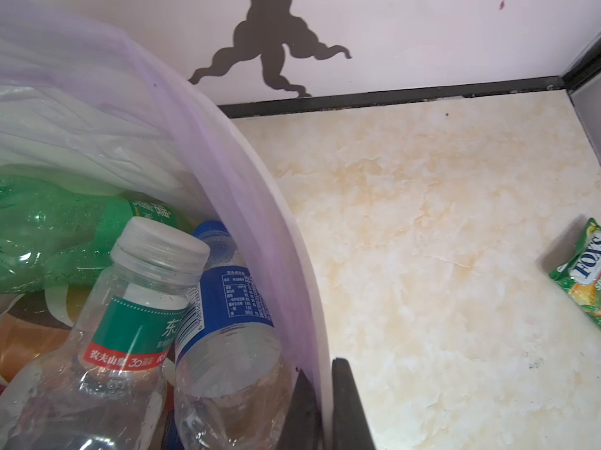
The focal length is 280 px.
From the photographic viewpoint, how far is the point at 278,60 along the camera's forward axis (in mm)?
405

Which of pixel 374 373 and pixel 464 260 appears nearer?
pixel 374 373

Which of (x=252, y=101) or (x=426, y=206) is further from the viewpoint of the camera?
(x=252, y=101)

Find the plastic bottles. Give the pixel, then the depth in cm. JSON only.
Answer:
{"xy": [127, 328], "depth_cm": 12.9}

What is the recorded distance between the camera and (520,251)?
40.2cm

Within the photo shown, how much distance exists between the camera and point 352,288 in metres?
0.37

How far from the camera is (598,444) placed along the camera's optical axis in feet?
1.11

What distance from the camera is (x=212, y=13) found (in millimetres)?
336

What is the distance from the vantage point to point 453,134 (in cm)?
44.7

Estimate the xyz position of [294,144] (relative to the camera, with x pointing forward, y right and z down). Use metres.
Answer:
(0.423, -0.007, -0.115)

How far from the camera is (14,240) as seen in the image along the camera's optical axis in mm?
159

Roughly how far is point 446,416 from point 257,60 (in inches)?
20.34

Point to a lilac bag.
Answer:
(222,158)

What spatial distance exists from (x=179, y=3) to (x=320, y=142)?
0.23m

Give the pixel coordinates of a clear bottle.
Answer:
[106, 372]

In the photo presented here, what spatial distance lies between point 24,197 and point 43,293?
0.175ft

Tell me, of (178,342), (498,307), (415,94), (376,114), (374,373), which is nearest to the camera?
(178,342)

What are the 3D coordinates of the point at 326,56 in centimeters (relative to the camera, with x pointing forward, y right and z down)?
(41.2, 4.1, -23.8)

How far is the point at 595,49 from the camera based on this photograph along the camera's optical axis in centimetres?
46.6

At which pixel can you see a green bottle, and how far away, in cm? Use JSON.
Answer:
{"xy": [33, 235], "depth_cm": 16.4}

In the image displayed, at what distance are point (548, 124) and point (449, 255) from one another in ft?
1.06

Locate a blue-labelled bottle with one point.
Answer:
[222, 312]
